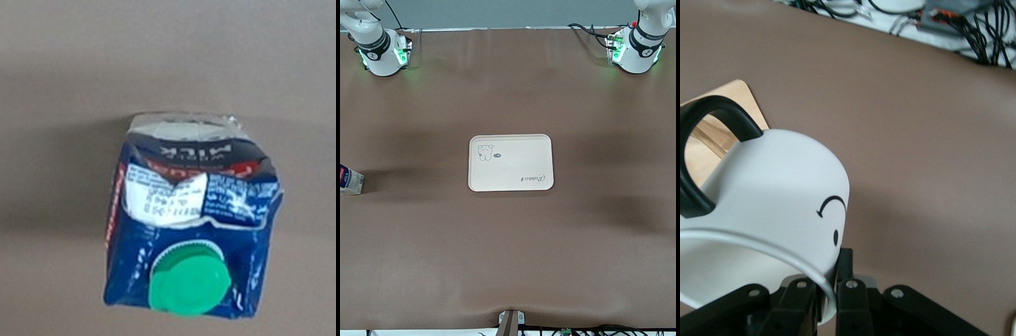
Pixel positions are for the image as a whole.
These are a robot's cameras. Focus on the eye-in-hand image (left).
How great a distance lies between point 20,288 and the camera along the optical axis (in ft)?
1.580

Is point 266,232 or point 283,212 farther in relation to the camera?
point 283,212

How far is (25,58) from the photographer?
44.1cm

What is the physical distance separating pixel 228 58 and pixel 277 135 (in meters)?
0.063

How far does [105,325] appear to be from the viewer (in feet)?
1.609

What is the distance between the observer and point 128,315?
48.9 cm

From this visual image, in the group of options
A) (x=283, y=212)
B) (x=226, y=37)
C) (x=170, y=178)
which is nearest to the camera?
(x=170, y=178)

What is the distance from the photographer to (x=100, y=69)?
444 mm

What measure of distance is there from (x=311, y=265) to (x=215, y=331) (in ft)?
0.292

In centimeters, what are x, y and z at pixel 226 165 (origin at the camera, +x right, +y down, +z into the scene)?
(2.6, -0.1, 28.9)

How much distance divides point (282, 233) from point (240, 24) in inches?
6.01

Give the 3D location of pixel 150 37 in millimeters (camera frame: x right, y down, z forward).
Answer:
(-13, -88, 440)

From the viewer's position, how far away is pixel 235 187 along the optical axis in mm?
264

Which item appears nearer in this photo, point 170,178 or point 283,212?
point 170,178

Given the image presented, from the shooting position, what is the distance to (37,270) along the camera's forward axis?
0.478m

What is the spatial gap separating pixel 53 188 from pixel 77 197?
18 millimetres

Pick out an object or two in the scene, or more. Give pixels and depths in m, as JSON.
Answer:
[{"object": "milk", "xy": [188, 217], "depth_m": 0.265}]

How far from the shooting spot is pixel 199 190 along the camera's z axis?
10.36 inches
